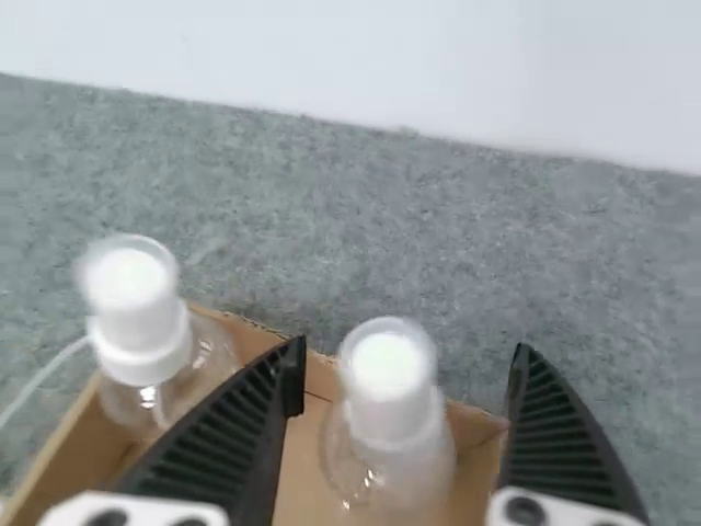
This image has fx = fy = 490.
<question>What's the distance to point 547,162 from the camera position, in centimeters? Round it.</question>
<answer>44</answer>
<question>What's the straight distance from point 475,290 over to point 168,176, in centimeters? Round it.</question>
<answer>27</answer>
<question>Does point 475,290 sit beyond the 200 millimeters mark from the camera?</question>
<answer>Yes</answer>
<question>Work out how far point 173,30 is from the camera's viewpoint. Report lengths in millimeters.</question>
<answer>415</answer>
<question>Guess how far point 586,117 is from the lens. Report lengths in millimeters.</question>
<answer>425</answer>
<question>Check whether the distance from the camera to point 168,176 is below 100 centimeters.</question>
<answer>Yes</answer>
